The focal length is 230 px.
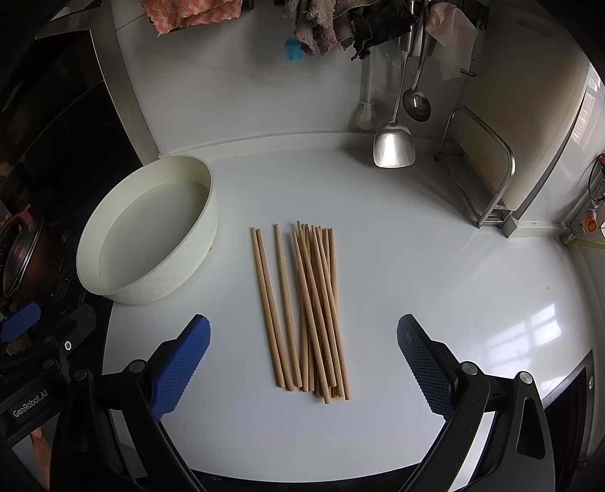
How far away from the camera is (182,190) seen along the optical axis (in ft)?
1.275

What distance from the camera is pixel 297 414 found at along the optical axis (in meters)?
0.221

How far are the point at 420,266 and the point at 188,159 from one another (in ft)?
1.413

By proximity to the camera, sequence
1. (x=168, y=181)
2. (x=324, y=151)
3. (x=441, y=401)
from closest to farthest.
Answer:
(x=441, y=401)
(x=168, y=181)
(x=324, y=151)

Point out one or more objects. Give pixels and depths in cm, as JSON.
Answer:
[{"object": "basin", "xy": [151, 242], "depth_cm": 32.7}, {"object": "dozen wooden chopsticks", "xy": [303, 307], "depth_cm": 28.9}, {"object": "counter", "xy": [454, 303], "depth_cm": 28.1}]

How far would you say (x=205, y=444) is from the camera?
0.641 feet

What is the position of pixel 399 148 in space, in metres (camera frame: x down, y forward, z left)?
(-0.214, 0.391, -0.187)

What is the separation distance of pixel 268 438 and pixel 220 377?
0.311 ft

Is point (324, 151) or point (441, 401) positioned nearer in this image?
point (441, 401)

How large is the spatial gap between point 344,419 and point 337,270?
19.5 centimetres

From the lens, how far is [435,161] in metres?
0.460

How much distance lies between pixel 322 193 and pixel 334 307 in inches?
8.22

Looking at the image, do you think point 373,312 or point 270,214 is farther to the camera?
point 270,214

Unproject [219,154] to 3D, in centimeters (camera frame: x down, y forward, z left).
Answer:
(-23.6, 47.0, 19.4)

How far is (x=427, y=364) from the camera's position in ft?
0.248

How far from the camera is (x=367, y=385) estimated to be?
0.235 metres

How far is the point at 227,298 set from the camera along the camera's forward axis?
0.301 metres

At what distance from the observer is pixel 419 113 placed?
13.17 inches
